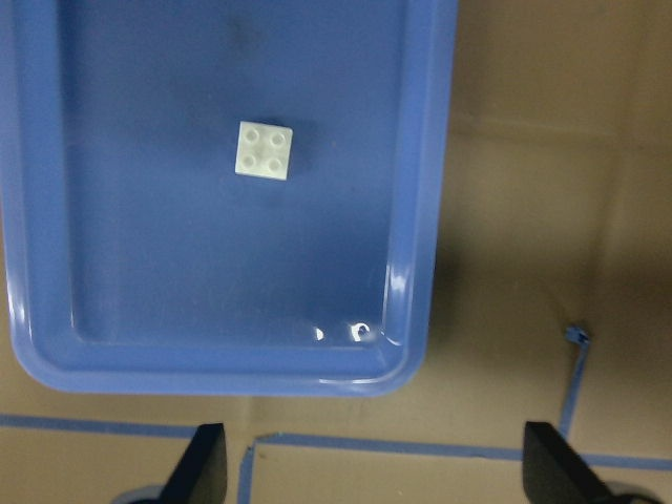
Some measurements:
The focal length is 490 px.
how far is it the surface at (573, 183) to the surface at (500, 46)
10.6 cm.
Estimate depth: the surface at (436, 44).
29.2 cm.
What's the depth of the surface at (573, 183) in this frame?
33.8 cm.
From where this photo was taken, how far away is the surface at (165, 418)?
35.3 cm.
distance camera the surface at (500, 46)
31.9 cm.
Depth estimate for the surface at (433, 322), please.
35.1 cm.
Compute the depth of the surface at (391, 105) in camera coordinates.
32.1 cm.
